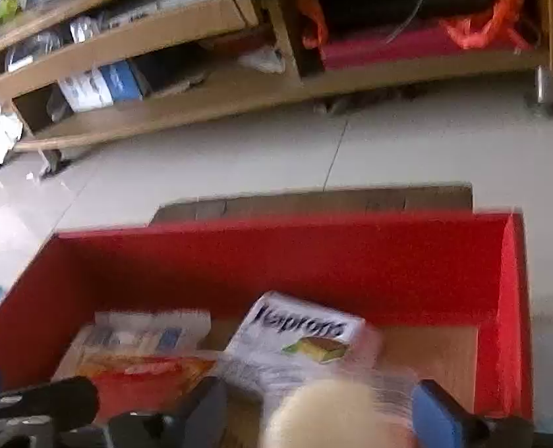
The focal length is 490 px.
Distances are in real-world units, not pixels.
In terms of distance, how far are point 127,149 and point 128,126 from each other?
0.190m

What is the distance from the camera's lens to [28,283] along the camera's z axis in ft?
0.920

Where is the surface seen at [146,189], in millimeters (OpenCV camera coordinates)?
(-253, -71, 938)

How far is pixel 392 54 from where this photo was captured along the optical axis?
707 millimetres

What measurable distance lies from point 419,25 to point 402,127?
193 mm

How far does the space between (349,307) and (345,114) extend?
0.688 m

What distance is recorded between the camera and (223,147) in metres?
0.948

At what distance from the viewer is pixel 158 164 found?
3.258 ft

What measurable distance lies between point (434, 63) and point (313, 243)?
56.0cm

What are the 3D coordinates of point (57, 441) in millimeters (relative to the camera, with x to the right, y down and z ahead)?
(-42, 40, 80)

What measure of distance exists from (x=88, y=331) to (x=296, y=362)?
5.73 inches

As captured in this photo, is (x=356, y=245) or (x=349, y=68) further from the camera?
(x=349, y=68)

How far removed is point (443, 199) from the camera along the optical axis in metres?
0.330

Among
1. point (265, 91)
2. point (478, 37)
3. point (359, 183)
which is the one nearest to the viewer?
point (478, 37)

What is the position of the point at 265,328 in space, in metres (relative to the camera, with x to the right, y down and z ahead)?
(-0.006, 0.054, 0.252)

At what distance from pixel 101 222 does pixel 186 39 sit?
0.391m

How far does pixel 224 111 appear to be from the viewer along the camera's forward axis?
83.5 cm

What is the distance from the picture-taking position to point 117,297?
0.313 m

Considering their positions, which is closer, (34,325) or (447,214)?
(447,214)

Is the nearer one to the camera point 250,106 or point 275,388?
point 275,388

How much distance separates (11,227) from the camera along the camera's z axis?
106.0 centimetres

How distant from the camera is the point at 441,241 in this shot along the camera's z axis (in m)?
0.215

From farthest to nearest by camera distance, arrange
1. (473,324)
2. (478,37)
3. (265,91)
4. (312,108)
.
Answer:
(312,108) > (265,91) > (478,37) > (473,324)
